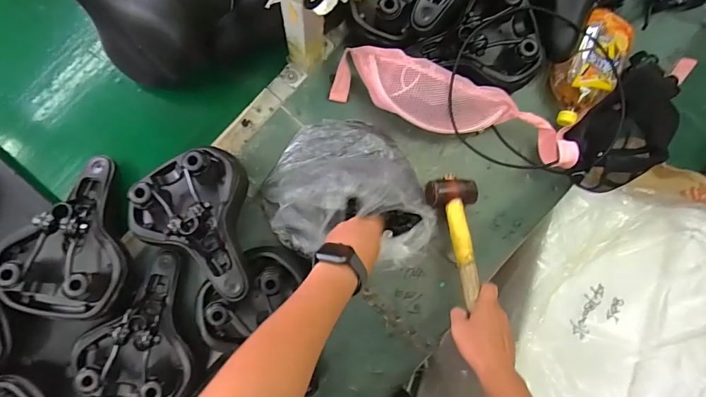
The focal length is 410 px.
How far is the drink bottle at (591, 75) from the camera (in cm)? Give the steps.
Opposite edges: (628, 22), (555, 122)
Actual size ≈ 22.8 cm
Size in pixels = sqrt((628 - 555)^2 + (122 - 22)^2) = 124 px
Depth = focal length * actual size / size in pixels = 410 * 22.8 / 124 = 75.4 cm
